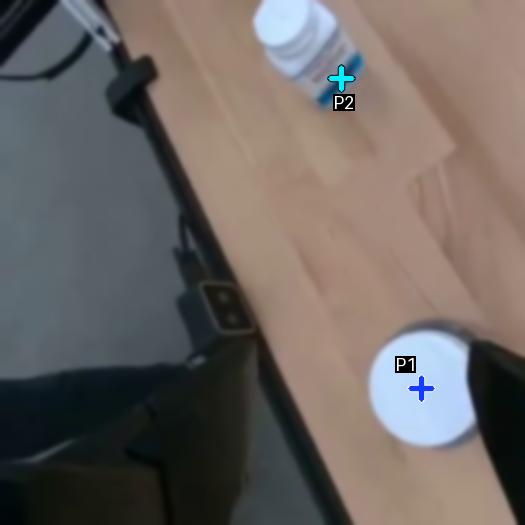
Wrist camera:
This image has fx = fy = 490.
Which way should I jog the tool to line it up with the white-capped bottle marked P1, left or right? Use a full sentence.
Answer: From the hand's current position, the white-capped bottle marked P1 is to the right.
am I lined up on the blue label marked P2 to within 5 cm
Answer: no
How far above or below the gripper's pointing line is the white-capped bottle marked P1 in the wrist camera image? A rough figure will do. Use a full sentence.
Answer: Seen from the wrist camera, the white-capped bottle marked P1 sits off the gripper axis vertically, at 6 cm down.
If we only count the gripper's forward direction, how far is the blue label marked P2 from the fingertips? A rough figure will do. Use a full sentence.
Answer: The approach-axis offset between the TCP and the blue label marked P2 is 29 cm.
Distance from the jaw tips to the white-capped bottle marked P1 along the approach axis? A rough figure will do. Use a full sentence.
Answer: Counting only the direction the gripper points, the white-capped bottle marked P1 is ahead of the jaw tips by 9 cm.
